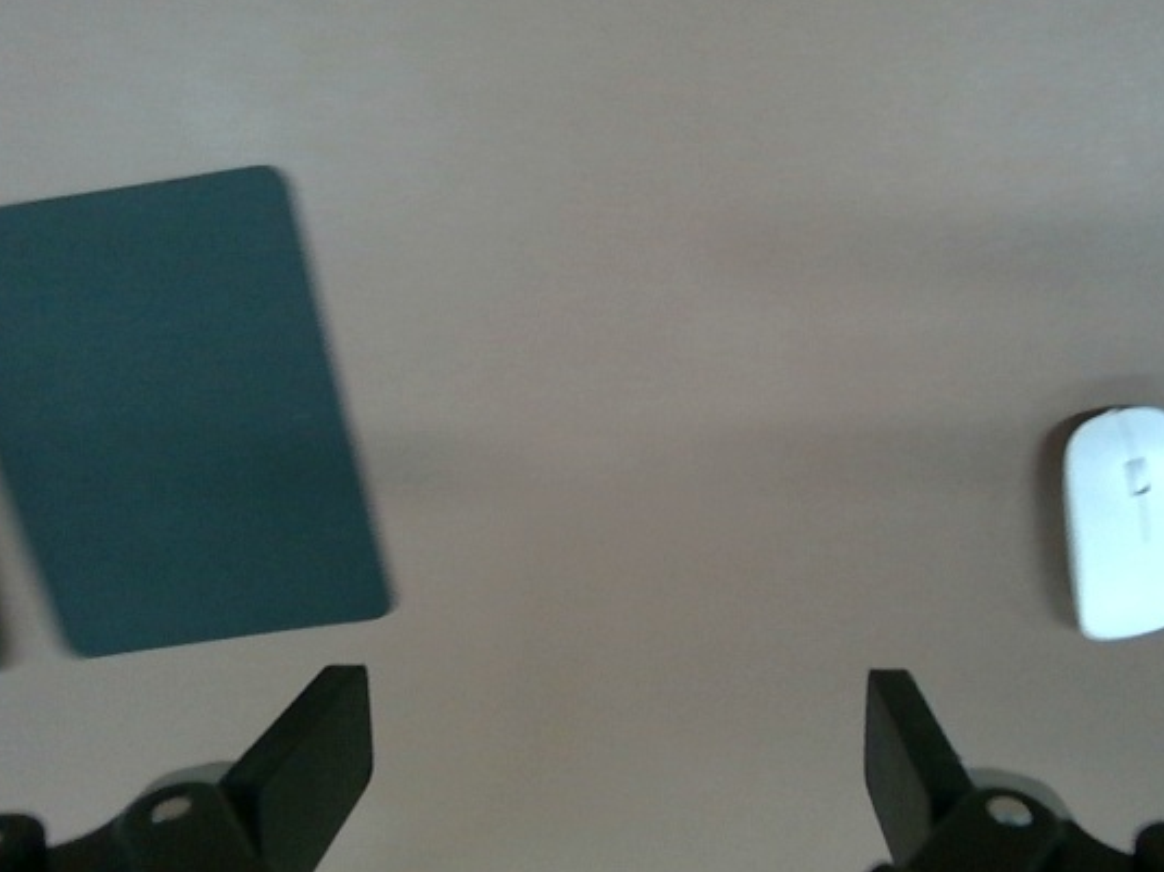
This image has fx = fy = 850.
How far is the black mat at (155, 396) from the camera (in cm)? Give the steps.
Physical span ≈ 20.6 cm
Endpoints: (105, 193), (216, 638)
Apparent span = √((216 − 105)² + (638 − 193)²) = 459 px
Distance from the camera = focal length × physical span ÷ apparent span = 850 × 20.6 ÷ 459 = 38.1 cm
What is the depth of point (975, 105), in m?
0.344
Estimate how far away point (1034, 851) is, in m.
0.097
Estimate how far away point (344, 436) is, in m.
0.372
